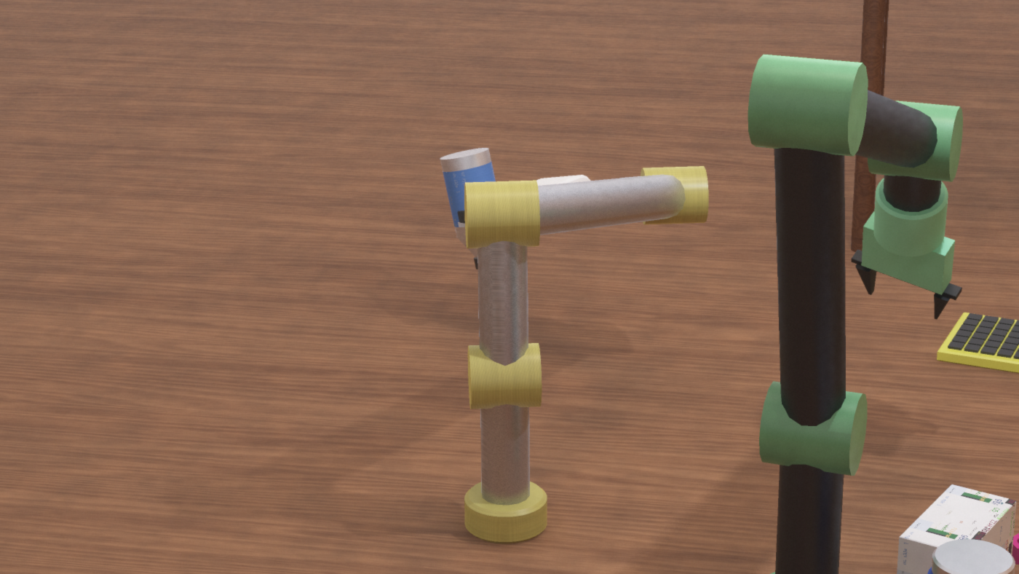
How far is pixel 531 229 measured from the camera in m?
1.927

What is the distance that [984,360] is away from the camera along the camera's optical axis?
2.401 meters

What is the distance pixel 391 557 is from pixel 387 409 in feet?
1.122

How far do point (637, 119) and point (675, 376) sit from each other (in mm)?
1021

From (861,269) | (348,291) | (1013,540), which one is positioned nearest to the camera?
(1013,540)

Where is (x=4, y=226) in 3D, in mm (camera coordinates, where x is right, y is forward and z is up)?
(-698, 2894, 83)

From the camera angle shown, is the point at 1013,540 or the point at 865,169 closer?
the point at 1013,540

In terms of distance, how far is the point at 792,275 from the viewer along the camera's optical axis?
1.689 m

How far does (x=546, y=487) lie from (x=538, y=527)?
10.9 centimetres

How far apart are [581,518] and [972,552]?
0.467 m

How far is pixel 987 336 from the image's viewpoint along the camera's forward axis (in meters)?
2.454

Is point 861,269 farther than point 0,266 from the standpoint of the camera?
No

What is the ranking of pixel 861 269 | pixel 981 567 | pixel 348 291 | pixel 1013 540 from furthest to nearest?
1. pixel 348 291
2. pixel 861 269
3. pixel 1013 540
4. pixel 981 567

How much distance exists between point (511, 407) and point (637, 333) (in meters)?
0.551

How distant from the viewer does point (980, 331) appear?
246.3cm

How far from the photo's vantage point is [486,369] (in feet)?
6.458

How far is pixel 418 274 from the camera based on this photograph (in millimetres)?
2704

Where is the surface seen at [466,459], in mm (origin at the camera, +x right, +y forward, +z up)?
(-45, 2197, -180)

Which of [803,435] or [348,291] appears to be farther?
[348,291]

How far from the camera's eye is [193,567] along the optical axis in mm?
1984

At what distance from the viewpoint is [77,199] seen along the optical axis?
299.9 centimetres

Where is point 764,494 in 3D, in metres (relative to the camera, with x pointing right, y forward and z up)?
(0.257, 2.114, -0.210)

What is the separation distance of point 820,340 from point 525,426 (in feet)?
1.256
